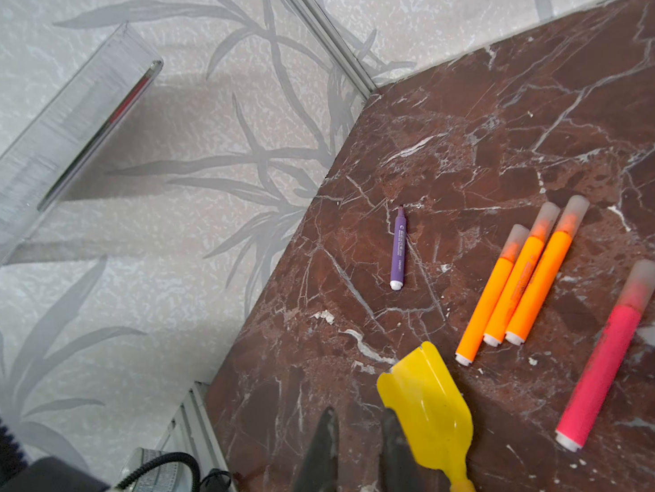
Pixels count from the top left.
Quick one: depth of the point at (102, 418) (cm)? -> 56.6
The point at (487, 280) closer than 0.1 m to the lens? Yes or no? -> No
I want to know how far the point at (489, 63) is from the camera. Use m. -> 0.438
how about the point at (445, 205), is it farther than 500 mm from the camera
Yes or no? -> No
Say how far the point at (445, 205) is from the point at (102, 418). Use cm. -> 66.5
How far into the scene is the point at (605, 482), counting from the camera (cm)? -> 16.9
